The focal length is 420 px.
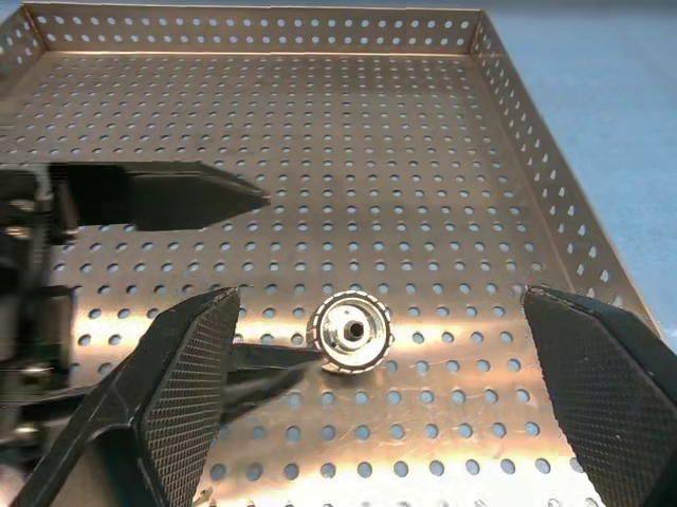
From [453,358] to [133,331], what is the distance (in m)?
0.174

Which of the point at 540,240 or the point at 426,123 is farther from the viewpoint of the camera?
the point at 426,123

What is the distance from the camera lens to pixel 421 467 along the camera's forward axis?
0.189 meters

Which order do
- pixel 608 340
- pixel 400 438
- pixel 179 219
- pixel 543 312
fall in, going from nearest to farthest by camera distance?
pixel 608 340 < pixel 543 312 < pixel 179 219 < pixel 400 438

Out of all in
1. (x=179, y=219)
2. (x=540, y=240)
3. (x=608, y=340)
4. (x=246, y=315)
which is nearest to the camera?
(x=608, y=340)

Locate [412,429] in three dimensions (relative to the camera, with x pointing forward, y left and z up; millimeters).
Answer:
(199, -38, -85)

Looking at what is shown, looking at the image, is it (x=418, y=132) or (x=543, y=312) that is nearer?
(x=543, y=312)

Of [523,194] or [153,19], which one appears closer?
[523,194]

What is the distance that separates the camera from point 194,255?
25.9 centimetres

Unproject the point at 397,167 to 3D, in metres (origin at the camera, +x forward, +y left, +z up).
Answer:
(0.321, -0.049, 0.067)

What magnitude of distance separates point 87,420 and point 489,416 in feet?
0.631

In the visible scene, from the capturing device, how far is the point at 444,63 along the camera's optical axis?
41.7cm

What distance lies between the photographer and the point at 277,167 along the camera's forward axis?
316 millimetres

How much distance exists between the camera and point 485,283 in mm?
256

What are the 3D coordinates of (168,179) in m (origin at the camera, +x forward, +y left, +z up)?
(0.153, 0.061, 0.028)

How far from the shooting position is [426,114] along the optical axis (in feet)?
1.202

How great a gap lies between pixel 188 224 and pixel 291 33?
0.305 metres

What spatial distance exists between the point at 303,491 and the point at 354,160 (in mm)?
231

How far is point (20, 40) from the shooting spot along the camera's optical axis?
0.366 metres

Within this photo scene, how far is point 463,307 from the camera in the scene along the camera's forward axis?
24.4 cm

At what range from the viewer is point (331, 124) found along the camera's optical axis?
35.4 cm

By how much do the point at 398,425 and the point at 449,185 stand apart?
182 millimetres

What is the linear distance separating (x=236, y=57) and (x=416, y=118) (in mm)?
191
